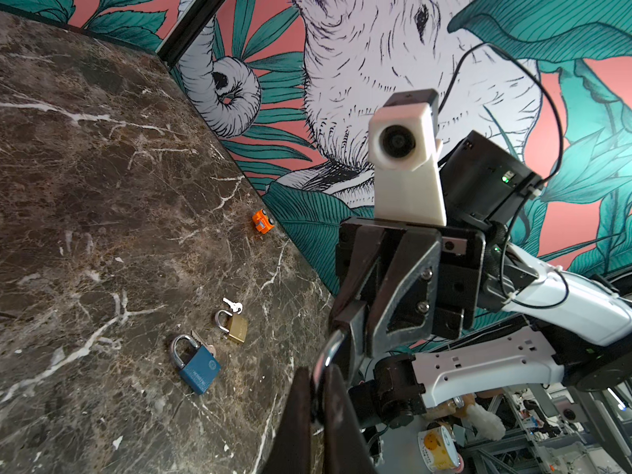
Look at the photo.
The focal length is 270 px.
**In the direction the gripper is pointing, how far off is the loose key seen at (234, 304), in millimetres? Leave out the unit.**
248

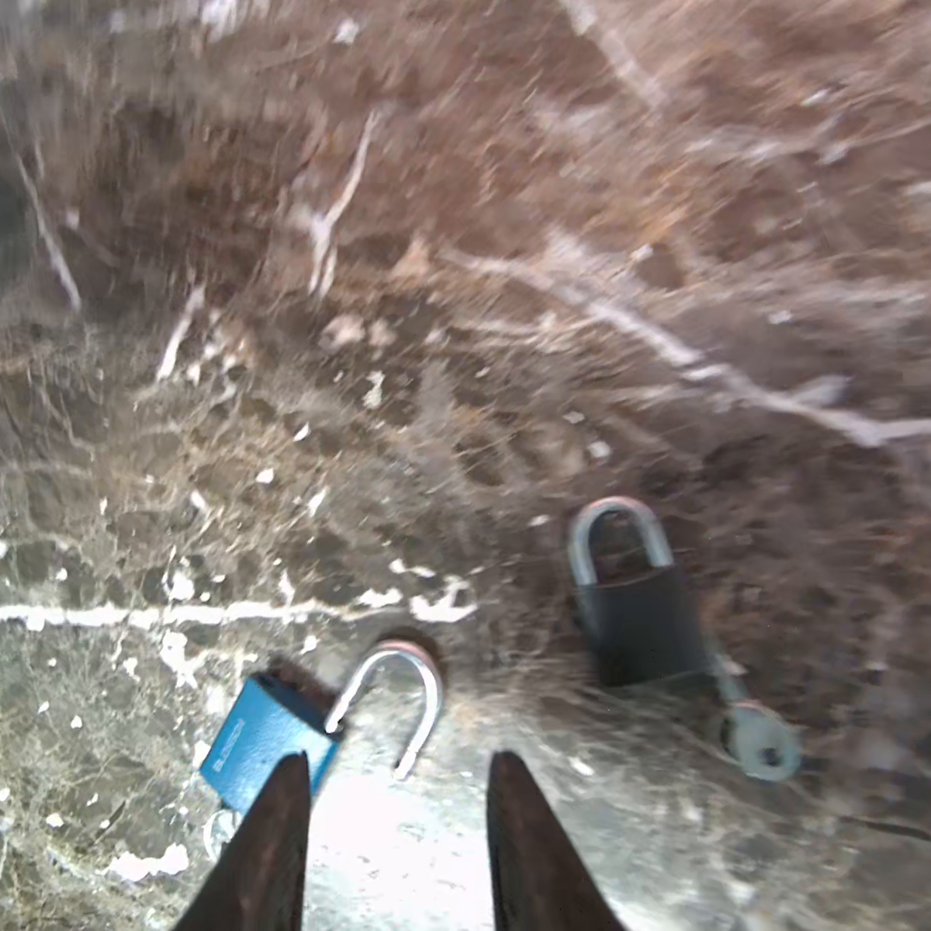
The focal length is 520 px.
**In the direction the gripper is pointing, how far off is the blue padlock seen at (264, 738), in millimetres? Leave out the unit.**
54

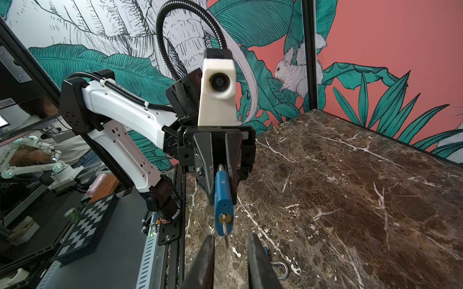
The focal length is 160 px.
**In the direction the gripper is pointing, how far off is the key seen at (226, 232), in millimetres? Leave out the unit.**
25

